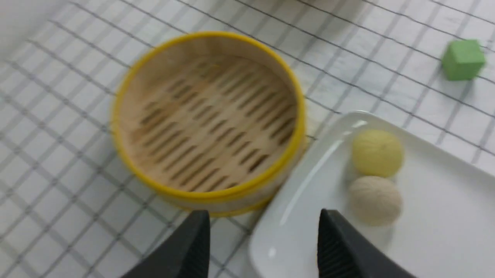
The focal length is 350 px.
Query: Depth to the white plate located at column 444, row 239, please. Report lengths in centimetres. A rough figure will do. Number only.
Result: 36
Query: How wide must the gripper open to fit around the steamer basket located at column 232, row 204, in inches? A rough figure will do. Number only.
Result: 9
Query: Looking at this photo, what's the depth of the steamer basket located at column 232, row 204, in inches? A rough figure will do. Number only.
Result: 15
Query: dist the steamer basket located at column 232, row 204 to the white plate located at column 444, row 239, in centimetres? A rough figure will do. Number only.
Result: 22
